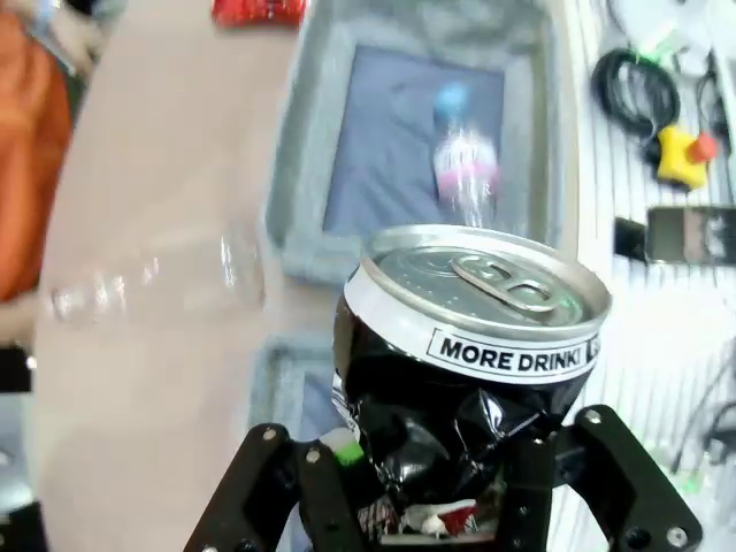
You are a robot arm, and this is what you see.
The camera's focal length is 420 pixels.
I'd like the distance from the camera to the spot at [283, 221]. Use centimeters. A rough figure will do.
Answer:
31
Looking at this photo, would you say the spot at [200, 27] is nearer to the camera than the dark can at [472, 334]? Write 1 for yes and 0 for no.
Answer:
0
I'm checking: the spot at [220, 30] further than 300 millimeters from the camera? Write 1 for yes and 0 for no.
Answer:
1
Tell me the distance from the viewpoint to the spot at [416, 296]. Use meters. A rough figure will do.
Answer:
0.10
